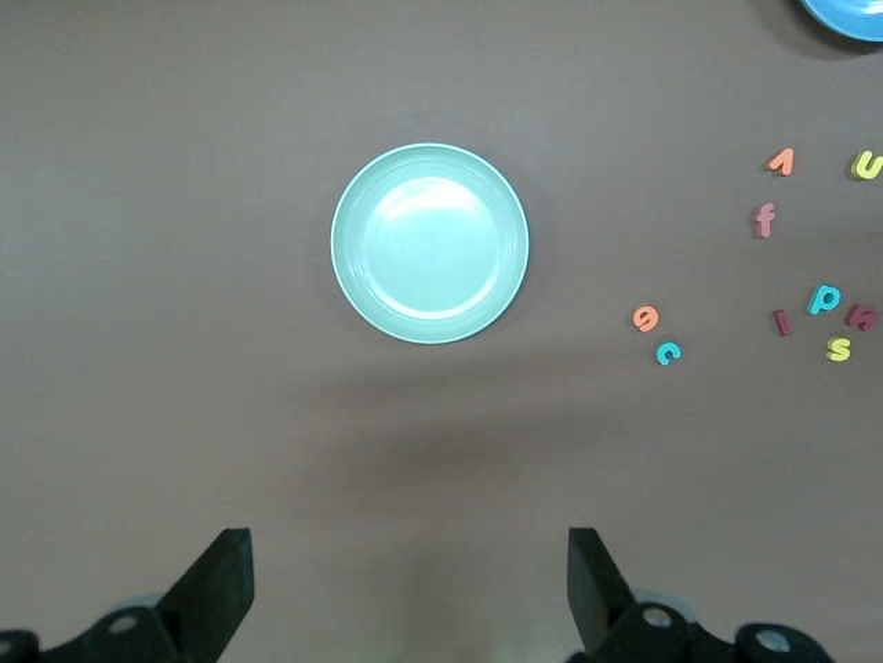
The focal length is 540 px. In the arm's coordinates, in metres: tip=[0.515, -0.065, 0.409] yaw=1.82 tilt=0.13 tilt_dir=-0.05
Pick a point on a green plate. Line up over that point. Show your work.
Green plate: pixel (429, 243)
Spot straight below the gripper: (450, 316)
Error right in the picture: about -0.019 m
Error up in the picture: about 0.075 m
Picture right, in the arm's axes = (cos(yaw), sin(yaw)) = (cos(1.82), sin(1.82)) = (-0.247, 0.969)
Picture up, in the arm's axes = (-sin(yaw), cos(yaw)) = (-0.969, -0.247)
Move = error right * picture right + error up * picture up = -0.019 * (-0.247, 0.969) + 0.075 * (-0.969, -0.247) = (-0.068, -0.037) m
Target = tip + move = (0.515, -0.065) + (-0.068, -0.037) = (0.447, -0.102) m
Length of the move = sqrt((-0.068)^2 + (-0.037)^2) = 0.077 m
Lined up to begin with (within 0.02 m)? 0.077 >= 0.02, so no
